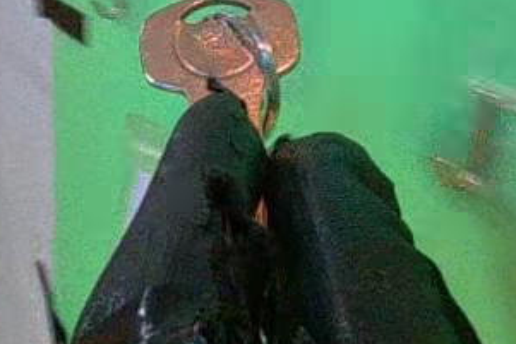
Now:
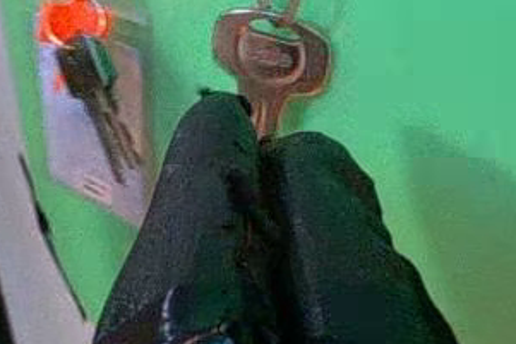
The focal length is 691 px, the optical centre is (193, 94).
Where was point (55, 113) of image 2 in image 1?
hidden
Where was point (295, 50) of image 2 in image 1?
moved
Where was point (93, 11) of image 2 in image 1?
hidden
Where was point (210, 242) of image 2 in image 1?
on the gripper
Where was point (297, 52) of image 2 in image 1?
moved
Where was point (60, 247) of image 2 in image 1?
out of view
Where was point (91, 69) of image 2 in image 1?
hidden
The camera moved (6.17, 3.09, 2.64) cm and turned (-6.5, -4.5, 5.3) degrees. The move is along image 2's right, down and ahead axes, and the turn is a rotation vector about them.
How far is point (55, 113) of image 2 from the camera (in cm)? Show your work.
Match in image 1: hidden, so can't triangulate
Depth by eye ≈ 25.8 cm
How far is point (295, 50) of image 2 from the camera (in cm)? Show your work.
Match in image 1: it moved, so can't triangulate
Depth by eye ≈ 14.7 cm
